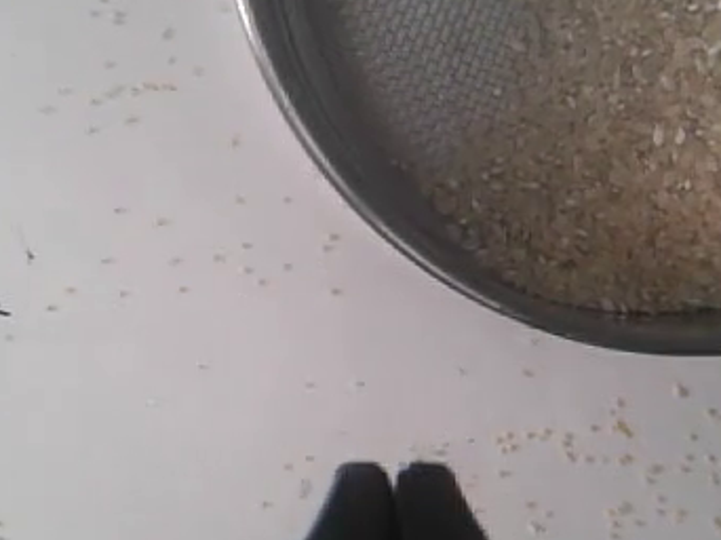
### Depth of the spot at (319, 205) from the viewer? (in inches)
10.6 in

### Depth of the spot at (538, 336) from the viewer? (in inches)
10.7 in

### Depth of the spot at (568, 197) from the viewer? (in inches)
10.3 in

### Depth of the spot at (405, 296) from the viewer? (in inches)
10.7 in

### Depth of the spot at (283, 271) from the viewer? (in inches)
10.6 in

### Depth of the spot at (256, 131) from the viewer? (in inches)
10.5 in

